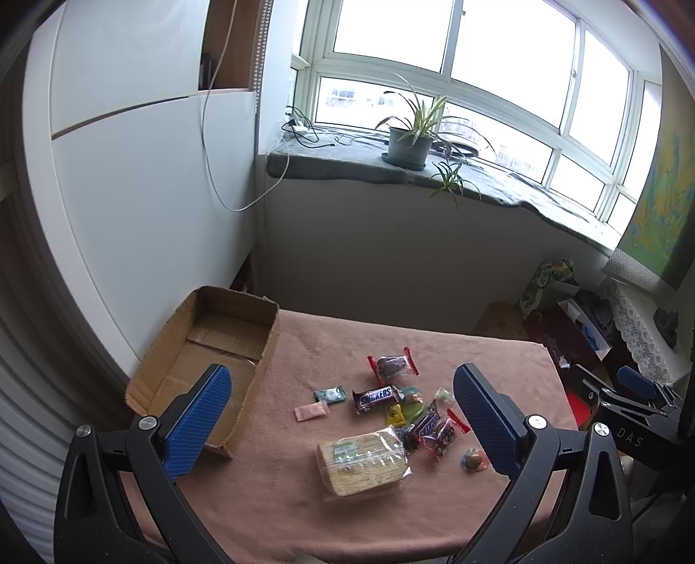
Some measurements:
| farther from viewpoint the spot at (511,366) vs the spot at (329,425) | spot at (511,366) |
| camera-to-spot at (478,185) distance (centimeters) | 78.6 |
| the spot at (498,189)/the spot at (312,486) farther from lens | spot at (498,189) |
